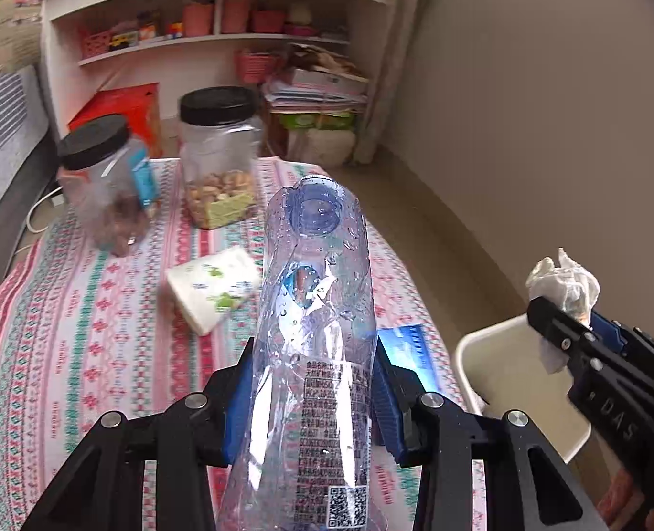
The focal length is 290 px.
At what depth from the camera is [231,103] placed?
27.2cm

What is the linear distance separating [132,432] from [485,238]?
848 millimetres

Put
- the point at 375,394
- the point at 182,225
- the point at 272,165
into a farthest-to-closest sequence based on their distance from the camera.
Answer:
the point at 272,165 > the point at 182,225 > the point at 375,394

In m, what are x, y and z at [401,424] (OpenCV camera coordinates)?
(0.021, 0.044, 0.071)

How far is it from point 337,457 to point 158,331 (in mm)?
260

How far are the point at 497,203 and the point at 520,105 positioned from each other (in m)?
0.274

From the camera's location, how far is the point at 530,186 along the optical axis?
57.2cm

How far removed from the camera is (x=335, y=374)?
9.0 cm

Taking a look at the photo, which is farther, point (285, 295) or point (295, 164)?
point (295, 164)

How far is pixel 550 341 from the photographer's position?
12.1 centimetres

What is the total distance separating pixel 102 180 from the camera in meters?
0.235

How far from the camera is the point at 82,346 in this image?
0.733 feet

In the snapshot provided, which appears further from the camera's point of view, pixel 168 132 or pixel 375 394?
pixel 168 132

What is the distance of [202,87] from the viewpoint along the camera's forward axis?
37.64 inches

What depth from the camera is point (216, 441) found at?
0.207 ft

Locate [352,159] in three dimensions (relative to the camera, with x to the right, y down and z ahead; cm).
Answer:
(9.5, -38.3, 101.4)

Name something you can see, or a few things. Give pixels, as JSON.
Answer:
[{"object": "bench", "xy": [57, 338]}, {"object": "crumpled clear bottle", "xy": [315, 338]}]

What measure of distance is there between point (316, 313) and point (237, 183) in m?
0.290
